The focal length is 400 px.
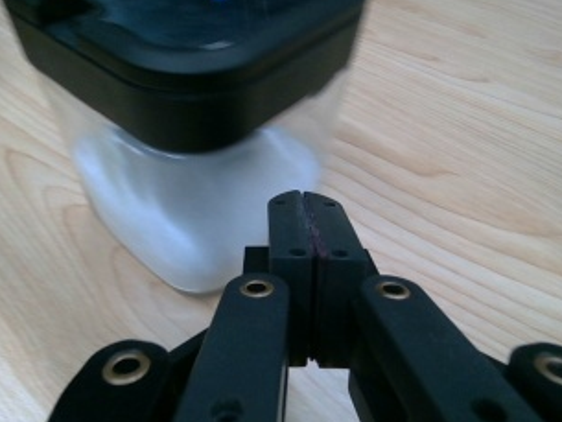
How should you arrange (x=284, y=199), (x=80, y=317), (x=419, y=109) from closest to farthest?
(x=284, y=199), (x=80, y=317), (x=419, y=109)

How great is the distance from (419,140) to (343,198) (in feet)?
0.20

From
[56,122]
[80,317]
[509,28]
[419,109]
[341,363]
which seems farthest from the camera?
[509,28]

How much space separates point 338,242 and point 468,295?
0.285 ft

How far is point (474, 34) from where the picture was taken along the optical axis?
286 mm

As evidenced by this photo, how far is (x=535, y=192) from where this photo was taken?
7.26 inches

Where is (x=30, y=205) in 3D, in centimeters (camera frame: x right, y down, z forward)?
(-9.7, -0.2, 15.2)

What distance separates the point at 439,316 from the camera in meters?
0.07

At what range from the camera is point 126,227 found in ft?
0.47

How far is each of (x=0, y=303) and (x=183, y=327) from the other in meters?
0.06

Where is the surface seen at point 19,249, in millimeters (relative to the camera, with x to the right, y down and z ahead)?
(-93, 14, 139)

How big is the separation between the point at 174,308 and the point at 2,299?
0.06 m

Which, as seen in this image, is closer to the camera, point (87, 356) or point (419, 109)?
point (87, 356)

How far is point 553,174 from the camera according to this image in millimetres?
195

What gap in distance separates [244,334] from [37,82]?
207mm

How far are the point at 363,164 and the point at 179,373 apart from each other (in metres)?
0.14

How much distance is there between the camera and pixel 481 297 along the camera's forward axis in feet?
0.48

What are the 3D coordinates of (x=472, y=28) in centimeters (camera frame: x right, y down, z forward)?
(13.8, -13.2, 29.2)

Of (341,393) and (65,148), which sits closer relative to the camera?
(341,393)

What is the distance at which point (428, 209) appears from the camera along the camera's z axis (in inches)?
6.74

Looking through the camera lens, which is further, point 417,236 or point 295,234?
point 417,236

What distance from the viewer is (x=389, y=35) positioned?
0.891 ft

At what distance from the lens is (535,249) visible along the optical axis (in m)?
0.16
